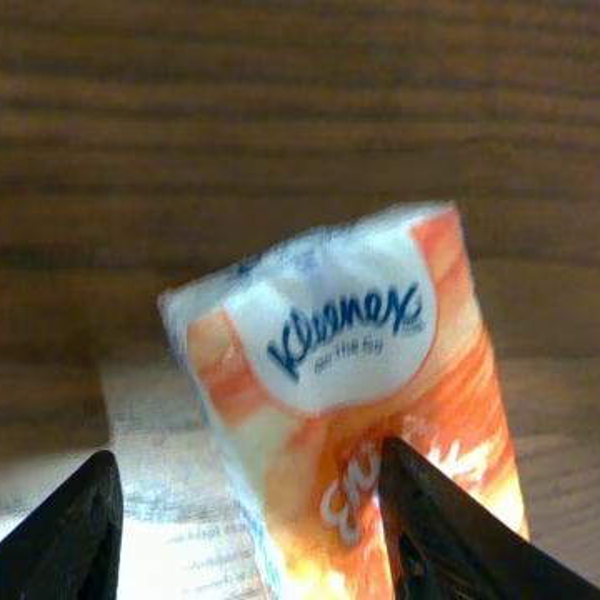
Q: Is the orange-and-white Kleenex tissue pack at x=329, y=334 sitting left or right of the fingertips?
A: I'd say right.
